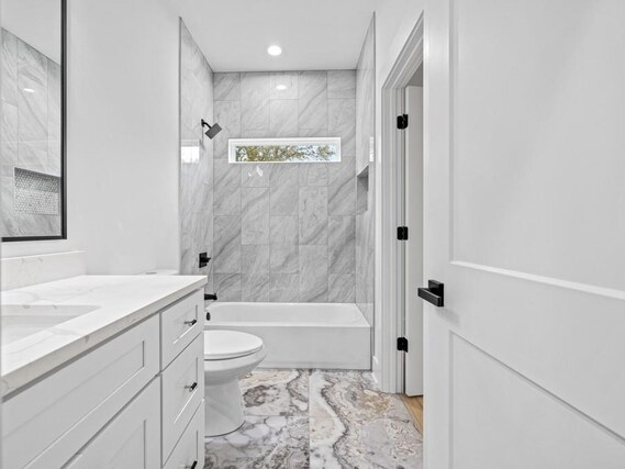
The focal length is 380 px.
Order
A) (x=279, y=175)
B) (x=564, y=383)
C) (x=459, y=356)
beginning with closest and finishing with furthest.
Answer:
(x=564, y=383), (x=459, y=356), (x=279, y=175)

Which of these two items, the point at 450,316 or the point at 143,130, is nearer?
the point at 450,316

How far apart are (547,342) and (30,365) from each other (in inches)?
31.8

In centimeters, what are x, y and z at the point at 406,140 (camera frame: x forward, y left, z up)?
(246, -60, 60)

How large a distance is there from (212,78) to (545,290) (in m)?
3.75

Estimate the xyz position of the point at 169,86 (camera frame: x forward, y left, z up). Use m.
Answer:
(2.58, 0.98, 1.01)

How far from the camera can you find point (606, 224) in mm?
531

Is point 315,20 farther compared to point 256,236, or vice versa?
point 256,236

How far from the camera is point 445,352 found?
106 centimetres

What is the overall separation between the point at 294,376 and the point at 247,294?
1.19 meters

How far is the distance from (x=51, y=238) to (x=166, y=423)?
2.72 feet

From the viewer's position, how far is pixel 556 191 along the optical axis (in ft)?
2.07

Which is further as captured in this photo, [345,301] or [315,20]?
[345,301]

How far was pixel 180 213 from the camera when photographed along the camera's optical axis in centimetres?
279

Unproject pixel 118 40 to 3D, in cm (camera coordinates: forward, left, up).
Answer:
(188, 97, 97)

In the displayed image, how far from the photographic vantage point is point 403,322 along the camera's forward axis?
2.52 meters

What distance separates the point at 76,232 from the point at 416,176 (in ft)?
6.28

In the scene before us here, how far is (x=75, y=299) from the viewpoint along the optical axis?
1077 millimetres

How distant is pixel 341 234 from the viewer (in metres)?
3.76

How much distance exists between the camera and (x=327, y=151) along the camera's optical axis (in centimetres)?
381

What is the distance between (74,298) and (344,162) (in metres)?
2.96

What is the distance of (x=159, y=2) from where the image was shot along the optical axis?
2.43 m

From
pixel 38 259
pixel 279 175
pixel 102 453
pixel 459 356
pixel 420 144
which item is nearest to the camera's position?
pixel 102 453
